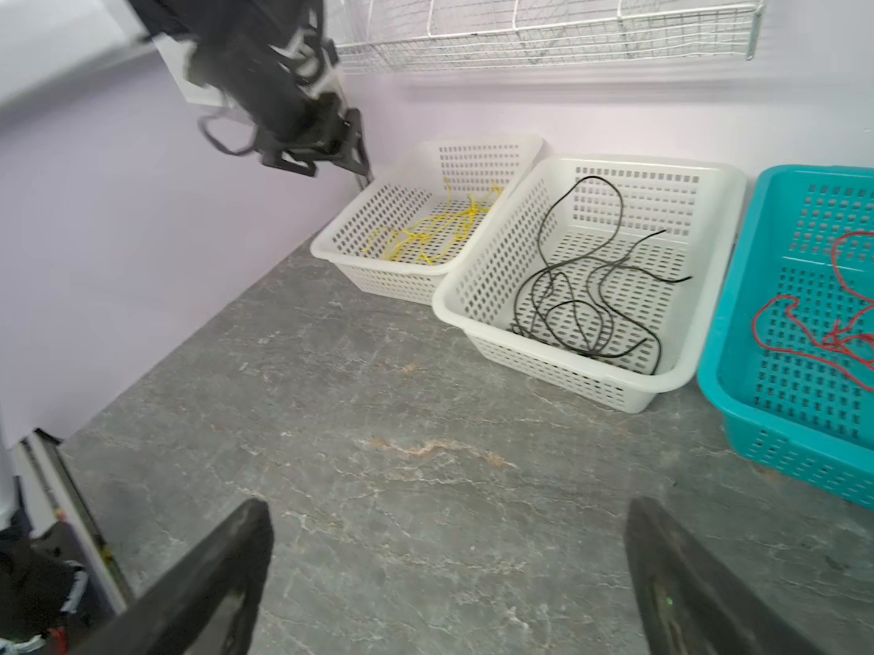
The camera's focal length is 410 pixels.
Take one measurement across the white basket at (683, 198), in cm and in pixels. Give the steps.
Real size: about 26.8 cm
Opposite edges: (481, 229), (716, 300)
Size in the image = sqrt((716 - 481)^2 + (300 - 229)^2) = 245 px
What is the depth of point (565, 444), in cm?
42.0
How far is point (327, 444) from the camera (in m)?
0.49
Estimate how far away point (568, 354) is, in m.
0.37
